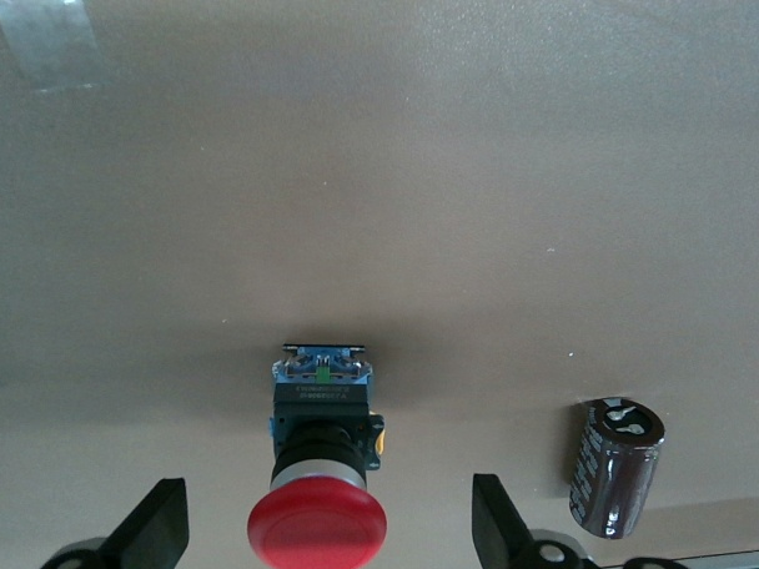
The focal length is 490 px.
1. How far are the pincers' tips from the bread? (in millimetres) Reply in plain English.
I can't see the bread here.
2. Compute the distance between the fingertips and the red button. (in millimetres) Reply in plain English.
33 mm in a straight line.
